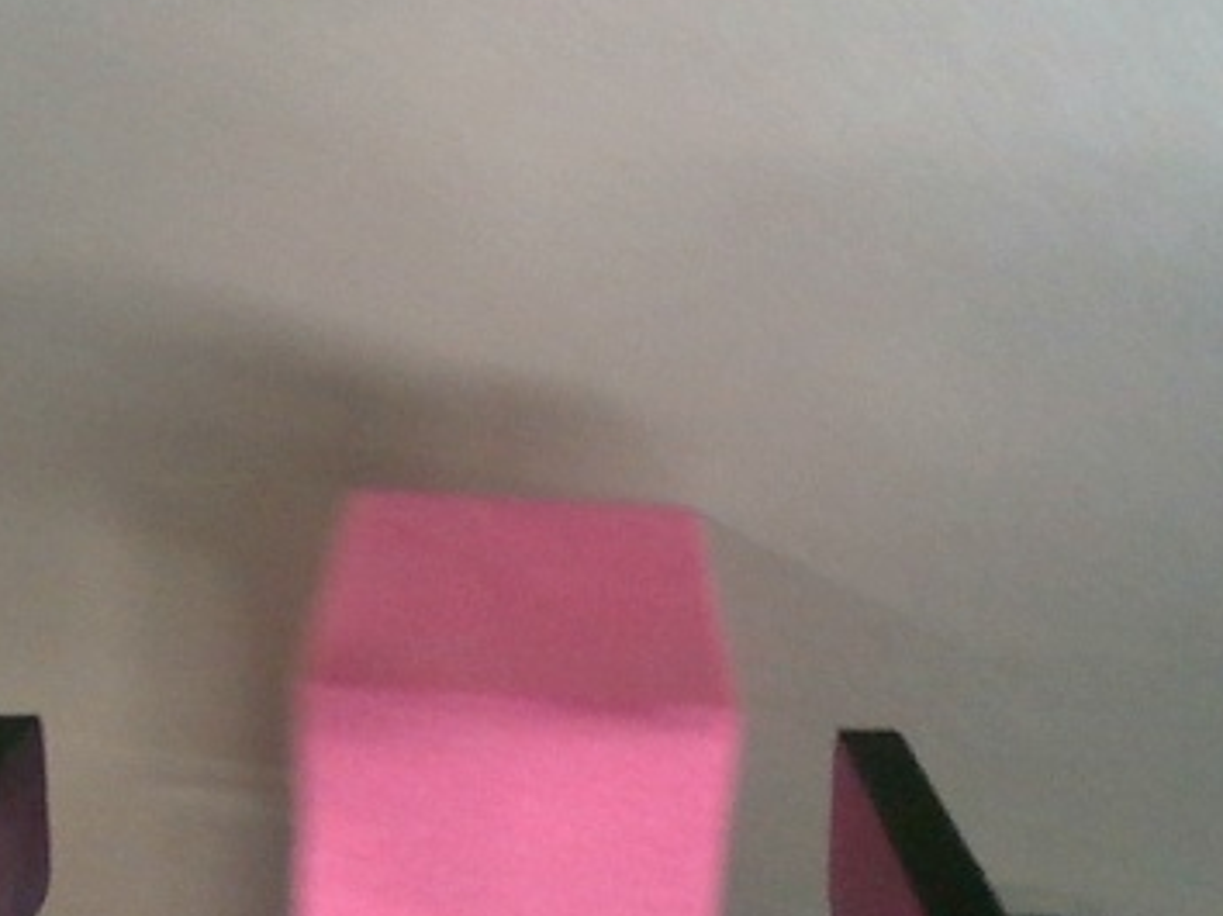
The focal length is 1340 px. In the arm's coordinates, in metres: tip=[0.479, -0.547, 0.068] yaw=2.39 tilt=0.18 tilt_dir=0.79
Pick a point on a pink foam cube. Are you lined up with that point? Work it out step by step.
Pink foam cube: pixel (516, 817)
Going straight down, the gripper lands at: (442, 790)
Offset right in the picture ≈ 0.009 m
Offset up in the picture ≈ -0.004 m
Picture right, in the arm's axes = (cos(yaw), sin(yaw)) = (cos(2.39), sin(2.39)) = (-0.731, 0.683)
Picture up, in the arm's axes = (-sin(yaw), cos(yaw)) = (-0.683, -0.731)
Move = offset right × picture right + offset up × picture up = 0.009 × (-0.731, 0.683) + (-0.004) × (-0.683, -0.731) = (-0.004, 0.009) m
Goal = tip + move = (0.479, -0.547) + (-0.004, 0.009) = (0.475, -0.538) m
Length of the move = √((-0.004)² + 0.009²) = 0.010 m
Lined up (within 0.02 m)? 0.010 < 0.02, so yes
